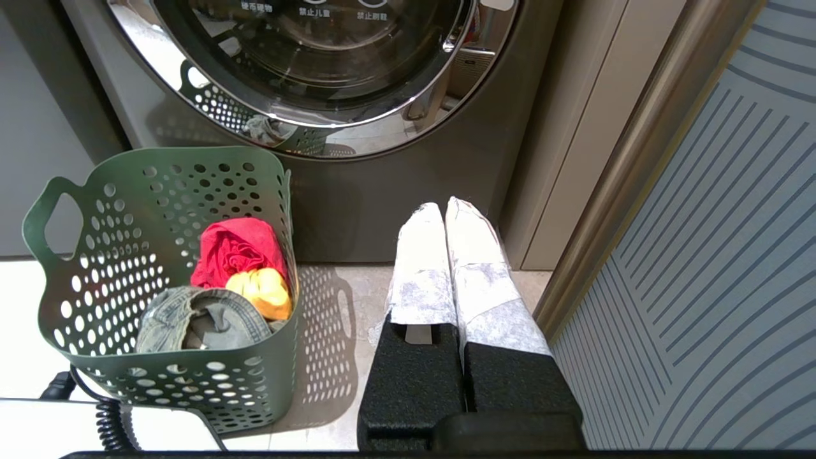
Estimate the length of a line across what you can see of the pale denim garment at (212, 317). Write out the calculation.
Physical span ≈ 17.5 cm
Opposite edges: (141, 320), (260, 315)
Span in the image = √((260 − 141)² + (320 − 315)²) = 119 px
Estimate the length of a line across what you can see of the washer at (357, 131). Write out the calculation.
Physical span ≈ 64.3 cm
Opposite edges: (125, 131), (523, 131)
Span in the image = 523 − 125 = 398 px
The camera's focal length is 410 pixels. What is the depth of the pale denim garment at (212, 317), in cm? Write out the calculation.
Depth = focal length × physical span / span in the image = 410 × 17.5 / 119 = 60.3 cm
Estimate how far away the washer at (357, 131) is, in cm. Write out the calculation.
Depth = focal length × physical span / span in the image = 410 × 64.3 / 398 = 66.2 cm
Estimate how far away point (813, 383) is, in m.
0.22
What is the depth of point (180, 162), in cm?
65.3
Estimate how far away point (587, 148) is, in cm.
67.4
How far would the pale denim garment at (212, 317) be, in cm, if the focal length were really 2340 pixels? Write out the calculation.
Depth = focal length × physical span / span in the image = 2340 × 17.5 / 119 = 344.1 cm
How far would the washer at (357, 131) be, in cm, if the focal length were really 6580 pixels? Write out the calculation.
Depth = focal length × physical span / span in the image = 6580 × 64.3 / 398 = 1063.1 cm
